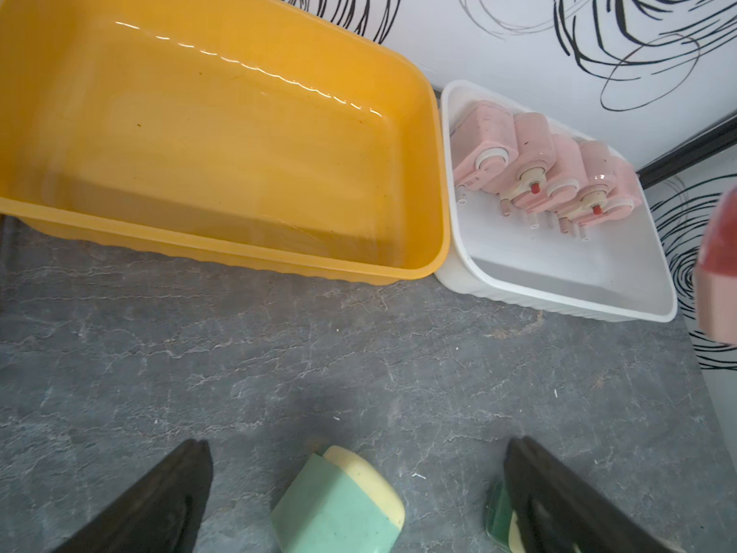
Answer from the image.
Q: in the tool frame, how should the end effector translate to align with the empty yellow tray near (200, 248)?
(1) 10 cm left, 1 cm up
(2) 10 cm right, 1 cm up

1

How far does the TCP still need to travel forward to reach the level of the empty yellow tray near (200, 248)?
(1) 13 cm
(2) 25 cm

1

